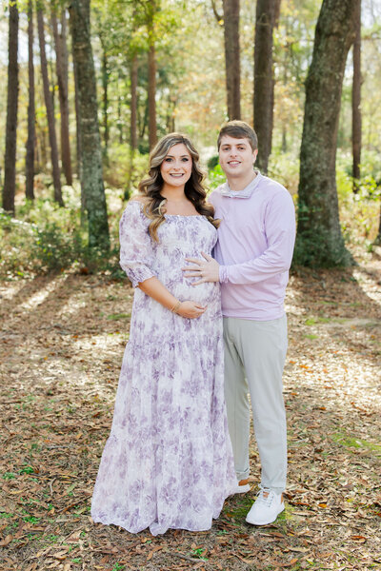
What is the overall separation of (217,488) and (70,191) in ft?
54.5

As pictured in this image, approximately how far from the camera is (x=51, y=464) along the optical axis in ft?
13.3

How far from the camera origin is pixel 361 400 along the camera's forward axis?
523cm

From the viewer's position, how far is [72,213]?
1300 cm

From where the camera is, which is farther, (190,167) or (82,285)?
(82,285)

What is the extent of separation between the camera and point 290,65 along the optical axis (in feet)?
102

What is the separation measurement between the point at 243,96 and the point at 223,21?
1045 cm

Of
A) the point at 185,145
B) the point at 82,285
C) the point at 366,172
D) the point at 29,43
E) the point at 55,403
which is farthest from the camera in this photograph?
the point at 366,172

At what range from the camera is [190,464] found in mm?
3240

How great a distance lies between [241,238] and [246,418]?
1.19 metres

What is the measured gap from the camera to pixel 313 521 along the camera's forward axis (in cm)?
338

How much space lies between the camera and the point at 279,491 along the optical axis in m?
3.41

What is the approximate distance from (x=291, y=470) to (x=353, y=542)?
889mm

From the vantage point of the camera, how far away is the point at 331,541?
3.19 m

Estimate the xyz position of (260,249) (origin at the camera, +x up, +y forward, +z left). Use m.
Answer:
(0.21, 3.21, -0.41)

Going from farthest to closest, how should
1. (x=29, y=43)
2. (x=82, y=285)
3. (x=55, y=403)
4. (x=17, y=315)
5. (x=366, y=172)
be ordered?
1. (x=366, y=172)
2. (x=29, y=43)
3. (x=82, y=285)
4. (x=17, y=315)
5. (x=55, y=403)

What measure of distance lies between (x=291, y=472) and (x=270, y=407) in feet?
3.17

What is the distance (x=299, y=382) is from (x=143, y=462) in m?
2.86

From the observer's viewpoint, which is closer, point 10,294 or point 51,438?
point 51,438

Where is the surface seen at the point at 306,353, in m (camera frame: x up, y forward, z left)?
(-0.82, 6.60, -1.39)

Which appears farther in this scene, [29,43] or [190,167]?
[29,43]

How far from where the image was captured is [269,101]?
11297 mm

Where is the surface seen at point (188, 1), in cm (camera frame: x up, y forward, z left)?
(742, 1435, 6)
